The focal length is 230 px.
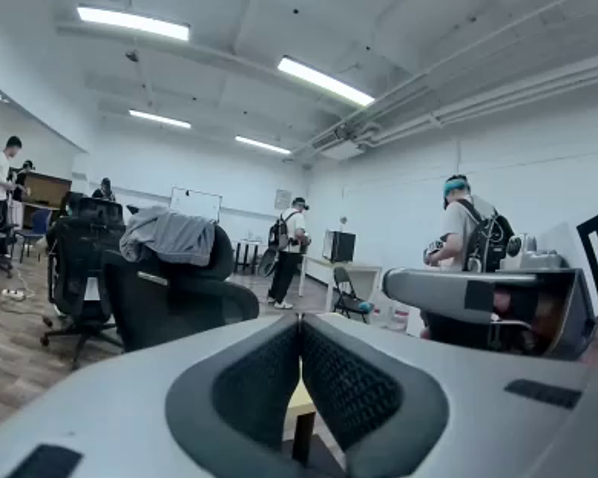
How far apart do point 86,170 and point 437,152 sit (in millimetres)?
6920

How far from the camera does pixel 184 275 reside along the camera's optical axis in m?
0.562

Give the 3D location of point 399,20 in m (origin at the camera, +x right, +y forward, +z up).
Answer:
(1.292, 1.964, 2.648)

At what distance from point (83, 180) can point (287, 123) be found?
4.846 meters

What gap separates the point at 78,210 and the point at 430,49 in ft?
14.010

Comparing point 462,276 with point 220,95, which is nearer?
point 462,276

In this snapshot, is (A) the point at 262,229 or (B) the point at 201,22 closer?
(B) the point at 201,22

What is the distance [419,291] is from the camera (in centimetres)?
15.5

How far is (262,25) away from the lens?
7.486 ft

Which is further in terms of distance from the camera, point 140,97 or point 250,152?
point 250,152

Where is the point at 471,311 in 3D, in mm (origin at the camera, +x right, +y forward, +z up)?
(110, 130, -50)

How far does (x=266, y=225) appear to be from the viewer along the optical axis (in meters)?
5.882

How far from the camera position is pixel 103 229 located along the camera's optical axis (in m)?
1.300

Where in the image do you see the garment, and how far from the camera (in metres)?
[169,235], 0.493 metres

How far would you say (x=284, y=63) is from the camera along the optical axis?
207.5 cm

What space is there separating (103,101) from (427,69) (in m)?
6.254

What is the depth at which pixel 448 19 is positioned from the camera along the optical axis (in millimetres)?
1751

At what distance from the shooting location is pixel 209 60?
2844 mm
